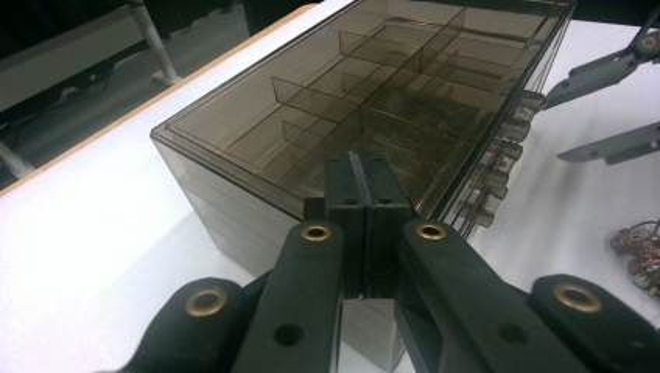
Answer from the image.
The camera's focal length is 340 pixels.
[request] From this vantage point, how far off is the spot at (19,355)?
1. 9cm
2. 13cm
3. 19cm
[reply] 3
[request] Kindly provide the distance between the spot at (19,355) and the spot at (469,135).
1. 6cm
2. 57cm
3. 27cm
4. 13cm
[reply] 3
[request] i need the depth for the spot at (87,100)
1. 310cm
2. 104cm
3. 179cm
4. 537cm
[reply] 3
[request] Using depth, how far is the spot at (114,20) from the spot at (87,100)?
1. 108cm
2. 12cm
3. 24cm
4. 51cm
[reply] 4
[request] Let me know the depth of the spot at (469,135).
1. 6cm
2. 13cm
[reply] 2
